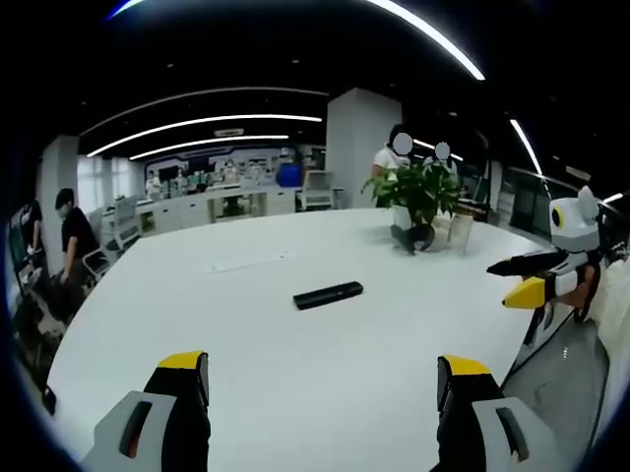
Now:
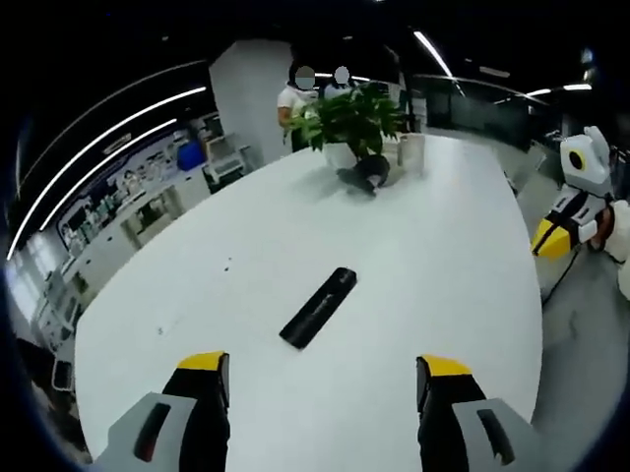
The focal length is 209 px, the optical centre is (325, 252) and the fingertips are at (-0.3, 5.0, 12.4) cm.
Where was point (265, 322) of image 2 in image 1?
[288, 288]
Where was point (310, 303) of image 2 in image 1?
[324, 290]
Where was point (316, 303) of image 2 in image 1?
[328, 292]
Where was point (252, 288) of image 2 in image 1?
[292, 271]
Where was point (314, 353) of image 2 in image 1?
[310, 316]
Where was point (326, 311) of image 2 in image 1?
[332, 298]
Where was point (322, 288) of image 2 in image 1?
[337, 287]
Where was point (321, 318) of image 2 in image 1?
[326, 300]
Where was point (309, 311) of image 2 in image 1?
[321, 294]
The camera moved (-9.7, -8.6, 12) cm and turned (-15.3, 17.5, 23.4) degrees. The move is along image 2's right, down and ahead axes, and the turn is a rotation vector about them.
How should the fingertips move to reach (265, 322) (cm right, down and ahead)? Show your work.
In image 1: (288, 288)
Lens distortion: small
With the camera's turn undone = (288, 288) rotated by (15.3, -17.5, -23.4) degrees = (227, 260)
Shift in y = 260 - 322 = -62 px
Pixels from centre = 260 - 252 = 8 px
Depth = (focal length × move down - pixels from centre × move ahead) / shift = (209 × (-8.6) - 8 × 12) / (-62) = (-1797.4 - 96) / (-62) = -1893.4 / (-62) = 30.5 cm
Right of the camera ≈ -9.4 cm
Down from the camera ≈ 11.0 cm
From the fingertips = (right, down, depth) - fingertips = (-9.4, 11.0, 30.5) - (-0.3, 5.0, 12.4) = (-9.1, 6.0, 18.1) cm
If I closed now, would that point be between the fingertips? no
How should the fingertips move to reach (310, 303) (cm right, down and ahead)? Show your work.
In image 1: (324, 290)
Lens distortion: small
With the camera's turn undone = (324, 290) rotated by (15.3, -17.5, -23.4) degrees = (264, 246)
Shift in y = 246 - 303 = -57 px
Pixels from centre = 246 - 252 = -6 px
Depth = (focal length × move down - pixels from centre × move ahead) / shift = (209 × (-8.6) - (-6) × 12) / (-57) = (-1797.4 - (-72)) / (-57) = -1725.4 / (-57) = 30.3 cm
Right of the camera ≈ -2.2 cm
Down from the camera ≈ 7.6 cm
From the fingertips = (right, down, depth) - fingertips = (-2.2, 7.6, 30.3) - (-0.3, 5.0, 12.4) = (-1.9, 2.6, 17.9) cm
If I closed now, would that point be between the fingertips? no
